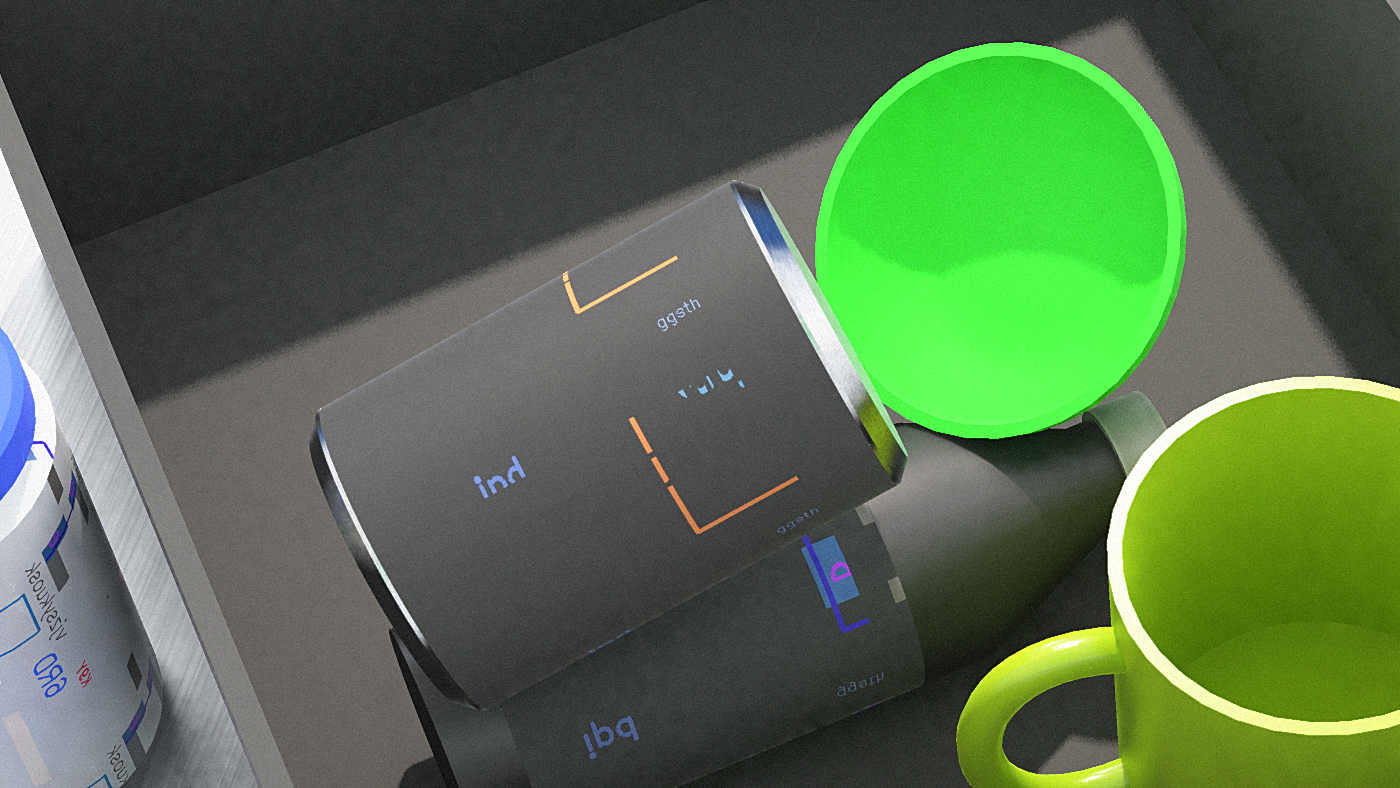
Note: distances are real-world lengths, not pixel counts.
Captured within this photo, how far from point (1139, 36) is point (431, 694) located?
0.283 m

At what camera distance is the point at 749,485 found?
2.876 ft

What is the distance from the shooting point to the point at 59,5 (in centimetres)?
102.3

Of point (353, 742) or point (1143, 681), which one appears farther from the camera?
point (353, 742)

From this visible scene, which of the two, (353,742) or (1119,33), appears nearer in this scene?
(353,742)

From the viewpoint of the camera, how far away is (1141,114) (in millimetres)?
948

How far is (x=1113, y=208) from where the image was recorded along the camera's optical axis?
97.4cm

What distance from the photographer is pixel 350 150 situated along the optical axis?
1.099 meters

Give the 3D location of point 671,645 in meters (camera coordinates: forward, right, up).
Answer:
(0.938, -0.006, -0.056)

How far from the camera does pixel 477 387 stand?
88.1 cm

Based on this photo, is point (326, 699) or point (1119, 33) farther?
point (1119, 33)

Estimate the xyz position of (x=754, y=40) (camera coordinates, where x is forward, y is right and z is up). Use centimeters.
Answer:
(110.6, 1.4, 9.2)

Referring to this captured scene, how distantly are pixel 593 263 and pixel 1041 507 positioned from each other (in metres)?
0.129

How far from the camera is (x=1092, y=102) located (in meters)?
0.968

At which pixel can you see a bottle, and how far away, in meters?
[813,618], 0.942 meters

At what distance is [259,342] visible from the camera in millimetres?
1067

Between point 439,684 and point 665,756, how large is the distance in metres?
0.074

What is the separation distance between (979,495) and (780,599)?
0.169 ft
